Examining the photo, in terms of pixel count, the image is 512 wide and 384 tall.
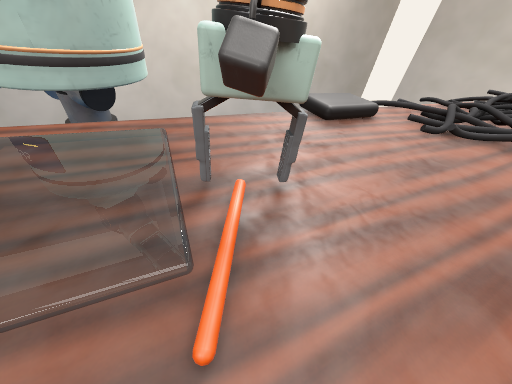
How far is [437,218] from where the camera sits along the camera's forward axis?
23.5 centimetres

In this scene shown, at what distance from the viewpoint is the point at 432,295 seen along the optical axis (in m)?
0.16

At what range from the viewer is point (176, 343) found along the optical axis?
120mm

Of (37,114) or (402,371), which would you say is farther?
(37,114)

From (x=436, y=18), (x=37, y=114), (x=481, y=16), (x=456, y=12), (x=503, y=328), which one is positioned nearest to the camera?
(x=503, y=328)

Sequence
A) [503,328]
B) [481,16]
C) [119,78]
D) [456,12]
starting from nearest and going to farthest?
[503,328] → [119,78] → [481,16] → [456,12]

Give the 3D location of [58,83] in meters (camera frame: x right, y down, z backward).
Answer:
(-0.376, -0.206, -0.379)

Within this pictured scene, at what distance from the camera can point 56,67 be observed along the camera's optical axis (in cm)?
36.5

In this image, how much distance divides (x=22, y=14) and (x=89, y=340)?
49.6 cm

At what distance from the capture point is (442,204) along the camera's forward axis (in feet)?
0.84

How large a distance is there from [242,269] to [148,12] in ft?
6.51

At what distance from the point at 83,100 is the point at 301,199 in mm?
575

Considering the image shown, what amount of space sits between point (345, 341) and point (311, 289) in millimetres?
36

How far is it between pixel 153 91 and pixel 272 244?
6.560ft

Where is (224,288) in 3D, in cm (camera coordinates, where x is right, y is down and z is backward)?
(-2.2, 6.6, -13.7)

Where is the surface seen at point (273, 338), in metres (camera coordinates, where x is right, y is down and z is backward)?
(0.011, 0.093, -0.127)

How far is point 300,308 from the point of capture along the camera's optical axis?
0.14 m

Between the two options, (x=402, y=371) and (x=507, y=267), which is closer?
(x=402, y=371)

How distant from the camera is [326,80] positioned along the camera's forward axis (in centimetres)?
239.1

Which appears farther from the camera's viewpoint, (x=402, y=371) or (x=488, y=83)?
(x=488, y=83)

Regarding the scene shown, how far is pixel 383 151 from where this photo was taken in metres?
0.37

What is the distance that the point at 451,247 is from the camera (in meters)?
0.20

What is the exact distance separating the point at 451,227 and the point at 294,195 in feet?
0.59
